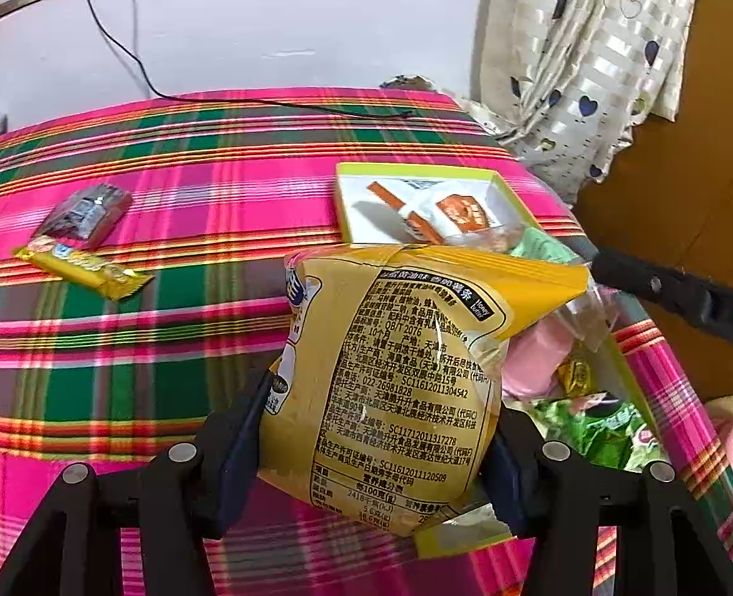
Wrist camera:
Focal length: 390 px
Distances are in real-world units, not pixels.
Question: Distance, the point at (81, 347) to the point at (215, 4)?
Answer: 60.1 cm

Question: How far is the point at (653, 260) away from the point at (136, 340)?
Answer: 105.1 cm

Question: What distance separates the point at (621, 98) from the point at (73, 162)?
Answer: 100.8 cm

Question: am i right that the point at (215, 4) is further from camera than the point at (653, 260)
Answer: no

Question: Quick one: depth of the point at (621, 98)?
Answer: 64.2 cm

